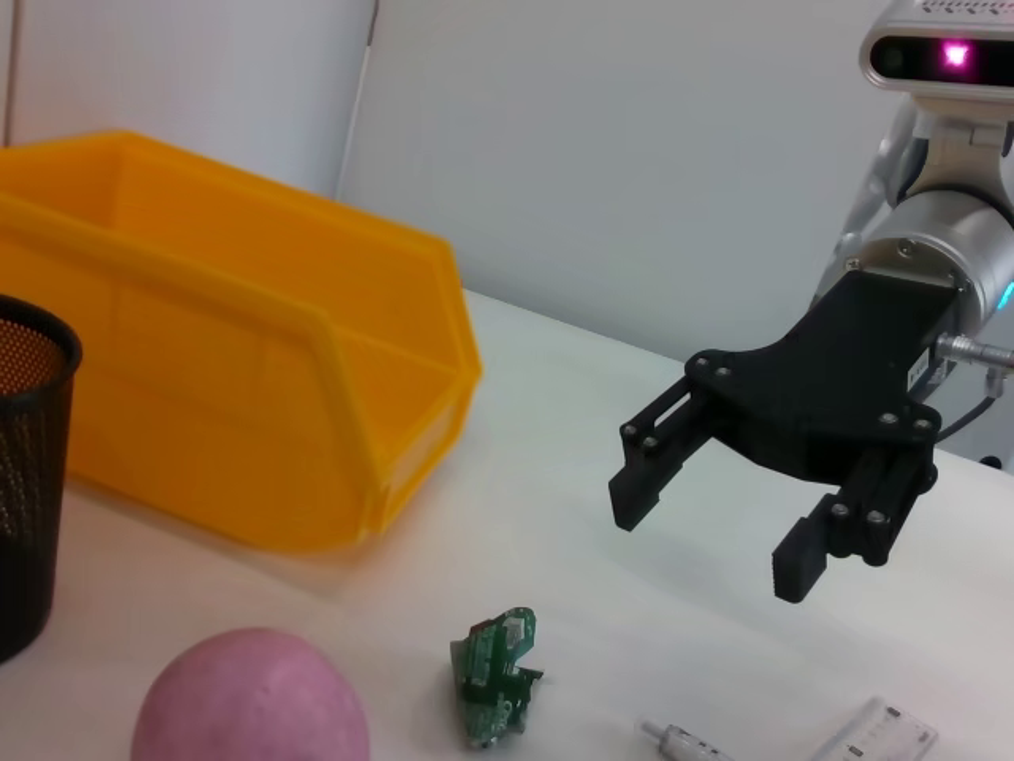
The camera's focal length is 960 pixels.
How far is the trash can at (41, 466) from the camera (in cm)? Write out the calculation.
Actual size: about 11.2 cm
Edges: (41, 309), (41, 631)
Size in pixels = 631 - 309 = 322 px
Depth = focal length * actual size / size in pixels = 960 * 11.2 / 322 = 33.4 cm
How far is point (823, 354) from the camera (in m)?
0.355
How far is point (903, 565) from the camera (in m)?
0.557
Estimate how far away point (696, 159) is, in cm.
75.7
